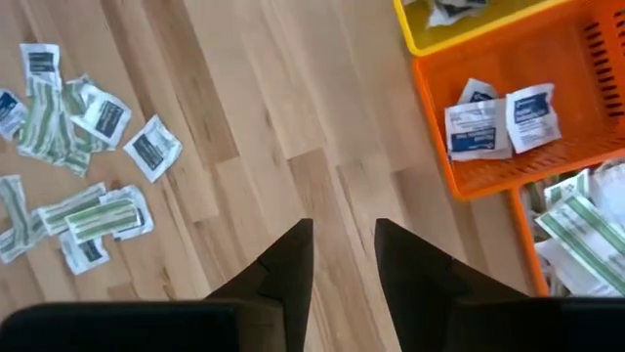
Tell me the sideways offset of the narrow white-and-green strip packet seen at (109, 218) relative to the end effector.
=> left 24.3cm
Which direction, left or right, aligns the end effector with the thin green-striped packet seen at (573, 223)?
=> right
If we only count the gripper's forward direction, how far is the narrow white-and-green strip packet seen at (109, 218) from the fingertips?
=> 21.7cm
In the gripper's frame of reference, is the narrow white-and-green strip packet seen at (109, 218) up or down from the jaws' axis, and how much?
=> down 11.3cm
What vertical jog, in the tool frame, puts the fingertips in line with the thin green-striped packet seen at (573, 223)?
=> down 5.7cm
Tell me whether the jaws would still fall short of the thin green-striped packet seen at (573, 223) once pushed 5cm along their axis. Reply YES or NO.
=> YES
